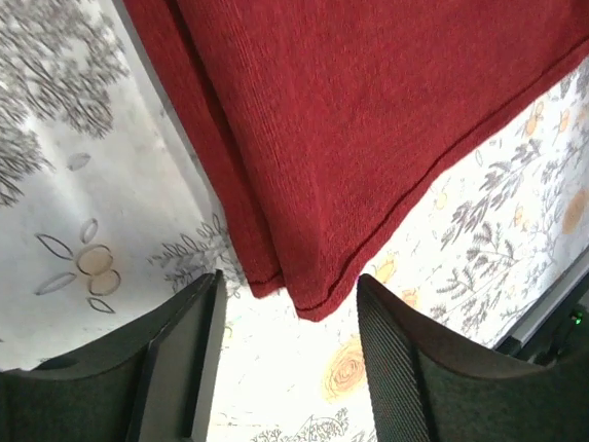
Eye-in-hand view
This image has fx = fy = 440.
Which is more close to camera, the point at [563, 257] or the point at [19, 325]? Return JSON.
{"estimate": "point at [19, 325]"}
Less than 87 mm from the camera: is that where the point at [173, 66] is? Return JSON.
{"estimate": false}
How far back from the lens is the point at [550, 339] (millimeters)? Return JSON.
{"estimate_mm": 404}
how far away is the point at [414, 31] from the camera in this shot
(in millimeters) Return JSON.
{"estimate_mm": 169}
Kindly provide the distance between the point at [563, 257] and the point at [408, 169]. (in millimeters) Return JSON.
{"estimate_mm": 272}
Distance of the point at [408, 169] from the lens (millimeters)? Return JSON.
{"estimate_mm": 193}
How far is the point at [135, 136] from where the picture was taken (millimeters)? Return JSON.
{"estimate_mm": 120}
